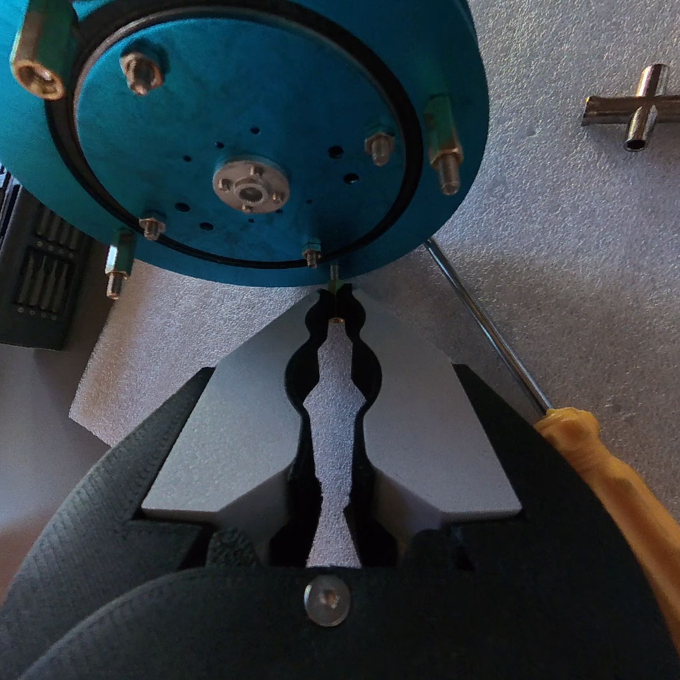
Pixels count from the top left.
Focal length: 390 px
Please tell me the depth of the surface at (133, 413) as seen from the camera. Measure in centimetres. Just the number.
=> 18.6
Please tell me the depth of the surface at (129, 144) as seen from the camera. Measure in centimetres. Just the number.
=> 8.9
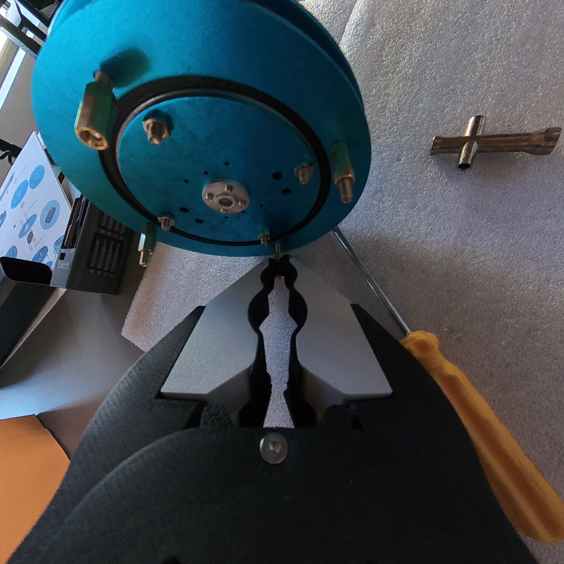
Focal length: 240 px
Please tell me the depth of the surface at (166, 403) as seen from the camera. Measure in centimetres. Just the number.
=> 6.3
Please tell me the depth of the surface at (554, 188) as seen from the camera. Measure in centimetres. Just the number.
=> 10.3
